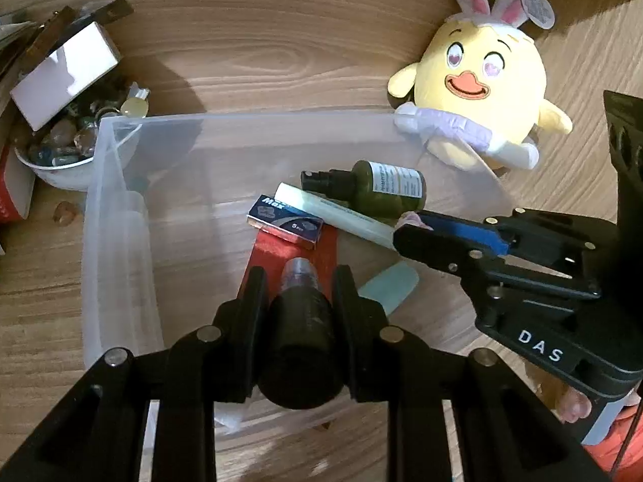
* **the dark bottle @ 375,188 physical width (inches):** 1.5
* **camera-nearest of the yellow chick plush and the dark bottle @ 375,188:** dark bottle
